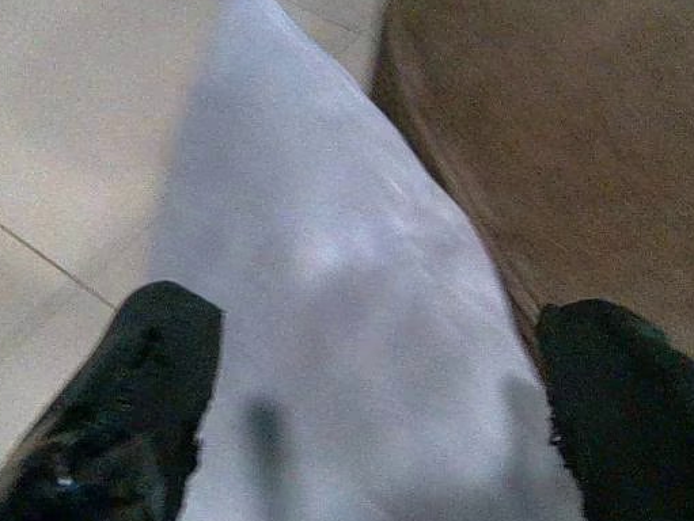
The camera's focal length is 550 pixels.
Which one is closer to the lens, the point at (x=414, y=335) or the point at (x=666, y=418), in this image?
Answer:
point at (x=666, y=418)
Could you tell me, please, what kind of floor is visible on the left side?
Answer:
A light-coloured tiled floor
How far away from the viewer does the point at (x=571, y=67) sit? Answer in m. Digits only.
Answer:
0.218
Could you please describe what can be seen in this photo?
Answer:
Two dark gripper fingers reach in from the lower corners over a pale, bluish-white item that looks like smooth fabric. A brown, soft-looking surface is on the right, and a light tiled floor is on the left. The picture is rather grainy and blurry.
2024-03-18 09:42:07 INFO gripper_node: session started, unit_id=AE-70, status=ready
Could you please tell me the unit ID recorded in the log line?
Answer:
AE-70
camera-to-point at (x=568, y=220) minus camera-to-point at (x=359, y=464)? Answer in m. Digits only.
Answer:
0.027
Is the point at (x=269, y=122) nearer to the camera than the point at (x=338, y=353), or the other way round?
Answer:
point at (x=338, y=353)
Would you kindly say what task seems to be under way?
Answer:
Possibly picking up or placing a pale fabric item
